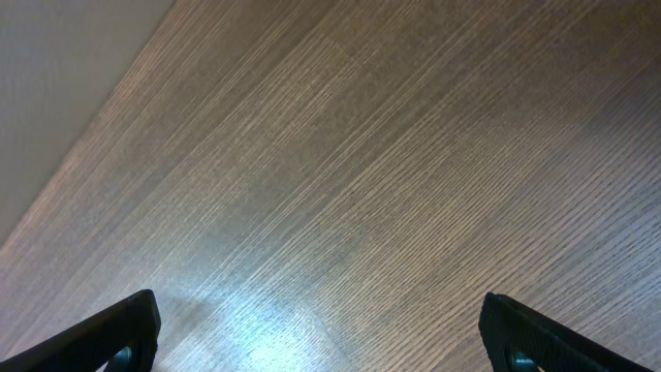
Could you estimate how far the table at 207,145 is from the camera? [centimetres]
30.6 centimetres

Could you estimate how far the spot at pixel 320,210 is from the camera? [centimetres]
27.3 centimetres

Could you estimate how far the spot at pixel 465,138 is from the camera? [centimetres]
24.4 centimetres

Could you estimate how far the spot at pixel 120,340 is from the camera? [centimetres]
7.6 centimetres

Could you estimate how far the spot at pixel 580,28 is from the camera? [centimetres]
22.6 centimetres

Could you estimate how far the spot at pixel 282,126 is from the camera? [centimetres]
28.6 centimetres

